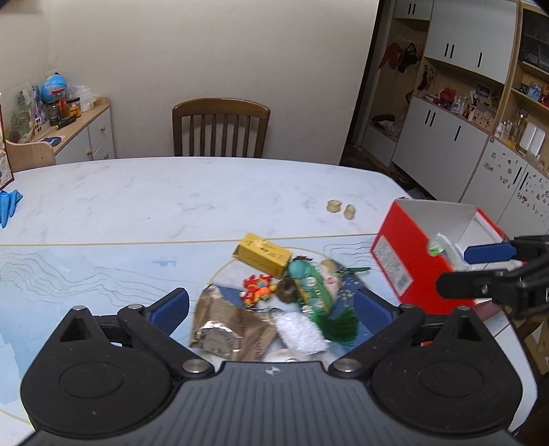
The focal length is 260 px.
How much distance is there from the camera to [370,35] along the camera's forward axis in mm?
1021

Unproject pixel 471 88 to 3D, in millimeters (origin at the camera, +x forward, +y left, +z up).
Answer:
(1656, -1957, 1377)

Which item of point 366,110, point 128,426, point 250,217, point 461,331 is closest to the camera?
point 128,426

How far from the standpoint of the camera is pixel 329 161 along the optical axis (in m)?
1.509

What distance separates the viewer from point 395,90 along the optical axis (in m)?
2.570

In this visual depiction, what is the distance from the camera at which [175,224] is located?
412 millimetres

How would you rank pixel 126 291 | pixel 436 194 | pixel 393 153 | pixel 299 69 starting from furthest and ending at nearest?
pixel 393 153
pixel 436 194
pixel 299 69
pixel 126 291

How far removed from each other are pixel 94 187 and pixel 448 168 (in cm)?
245.2

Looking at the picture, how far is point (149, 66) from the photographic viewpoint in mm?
904

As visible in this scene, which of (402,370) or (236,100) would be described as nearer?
(402,370)

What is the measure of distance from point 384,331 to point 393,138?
2.979 metres

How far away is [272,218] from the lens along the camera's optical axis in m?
0.465

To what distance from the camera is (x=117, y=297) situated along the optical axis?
0.929ft

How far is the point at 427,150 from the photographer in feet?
6.823

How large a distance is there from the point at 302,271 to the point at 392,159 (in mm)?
2768

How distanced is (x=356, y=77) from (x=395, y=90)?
1938mm

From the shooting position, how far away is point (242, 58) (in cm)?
100.9

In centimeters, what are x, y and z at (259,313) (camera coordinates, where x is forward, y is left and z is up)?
(29.5, 1.5, -10.0)

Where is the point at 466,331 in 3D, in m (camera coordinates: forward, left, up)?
(0.071, -0.074, -0.039)

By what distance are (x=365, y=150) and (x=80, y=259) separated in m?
3.237

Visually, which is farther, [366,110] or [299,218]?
[366,110]

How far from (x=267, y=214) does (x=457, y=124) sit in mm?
2212

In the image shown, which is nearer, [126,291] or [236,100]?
[126,291]
